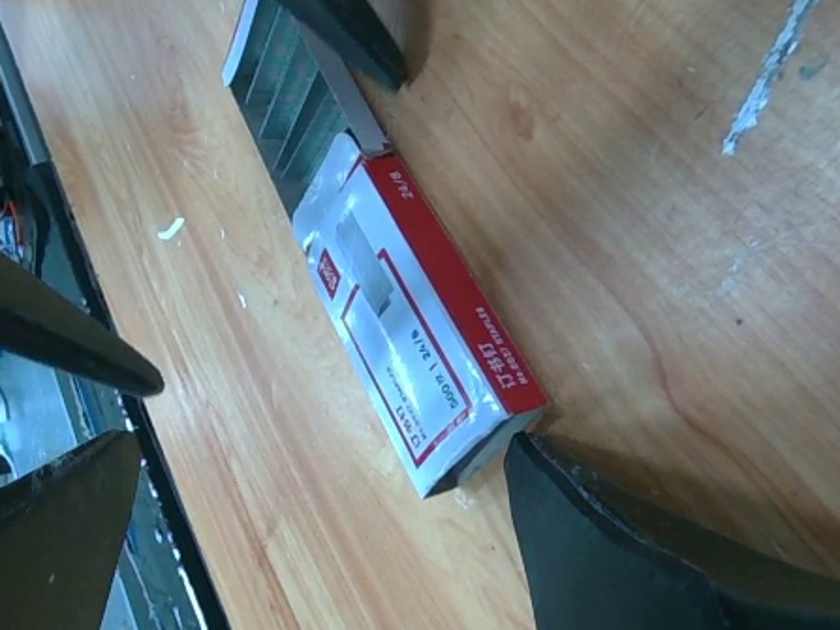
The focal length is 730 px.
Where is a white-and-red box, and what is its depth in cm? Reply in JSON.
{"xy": [453, 388], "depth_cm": 14.9}
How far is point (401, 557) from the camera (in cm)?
19.8
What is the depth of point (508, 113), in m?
0.14
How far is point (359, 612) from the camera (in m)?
0.22
